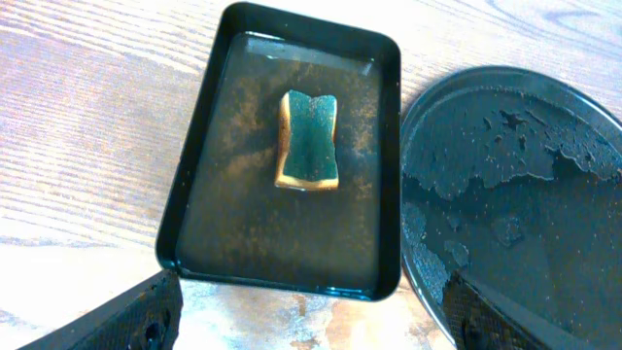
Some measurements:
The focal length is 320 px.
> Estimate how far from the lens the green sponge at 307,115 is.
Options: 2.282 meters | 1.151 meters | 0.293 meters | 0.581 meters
0.293 meters
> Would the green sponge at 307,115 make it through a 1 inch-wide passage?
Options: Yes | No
No
